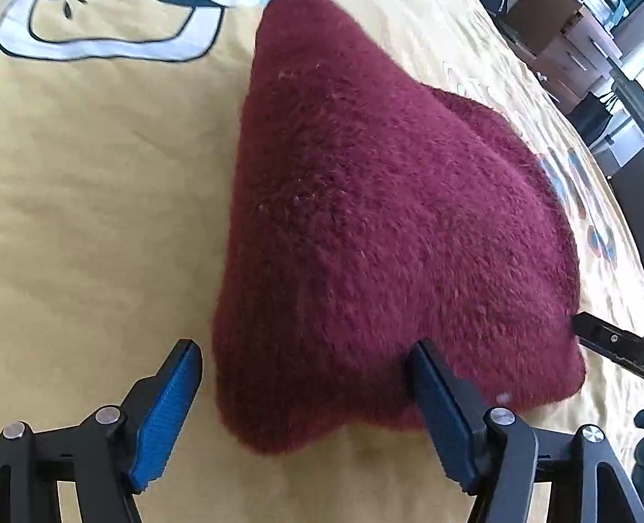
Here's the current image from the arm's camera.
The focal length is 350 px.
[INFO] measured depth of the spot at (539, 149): 44.1 cm
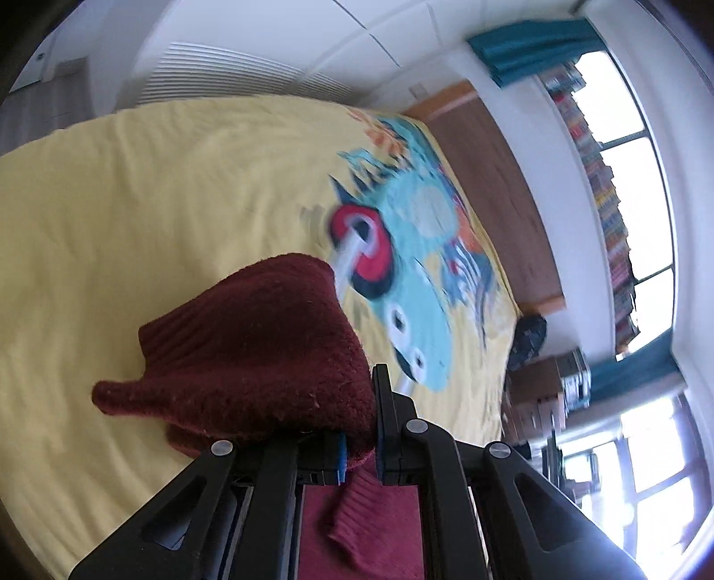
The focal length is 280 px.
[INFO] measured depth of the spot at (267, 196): 36.5 cm
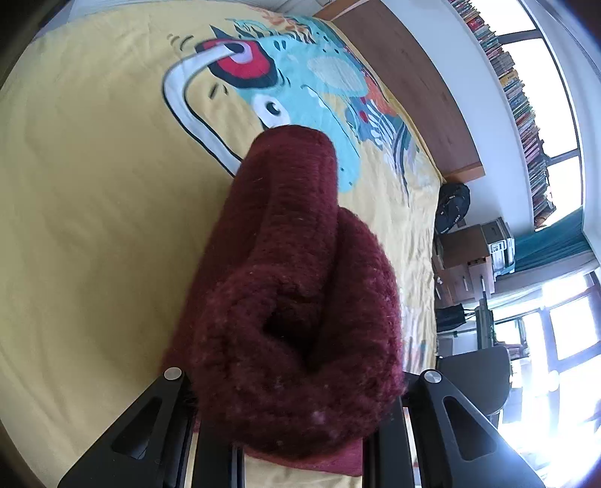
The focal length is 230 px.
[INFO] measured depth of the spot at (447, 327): 154.2 cm
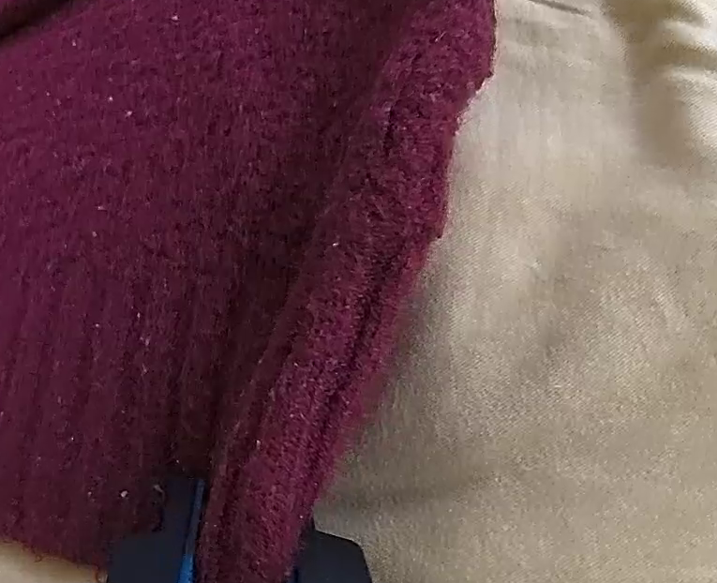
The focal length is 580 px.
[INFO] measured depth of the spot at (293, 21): 13.6 cm
